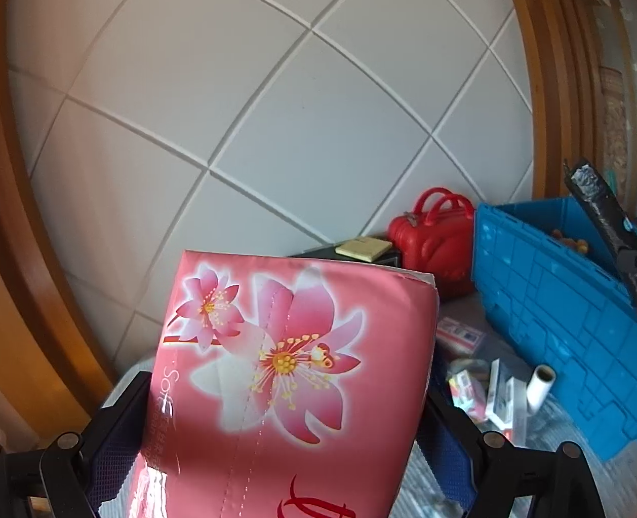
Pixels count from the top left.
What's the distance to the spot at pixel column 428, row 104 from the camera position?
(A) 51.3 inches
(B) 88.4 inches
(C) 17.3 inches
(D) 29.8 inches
D
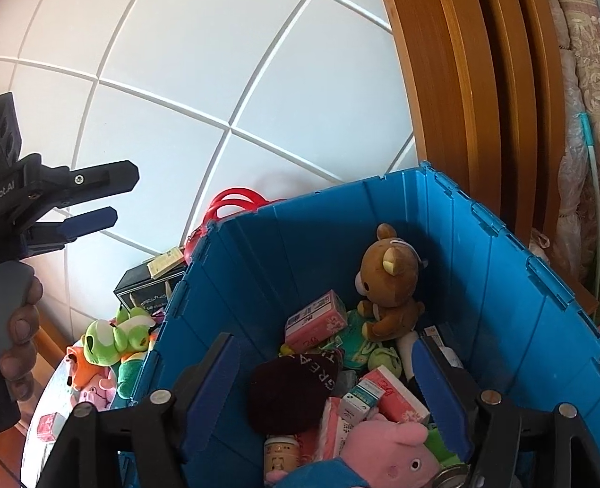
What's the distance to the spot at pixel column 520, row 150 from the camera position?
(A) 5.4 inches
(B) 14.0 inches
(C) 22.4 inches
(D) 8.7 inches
C
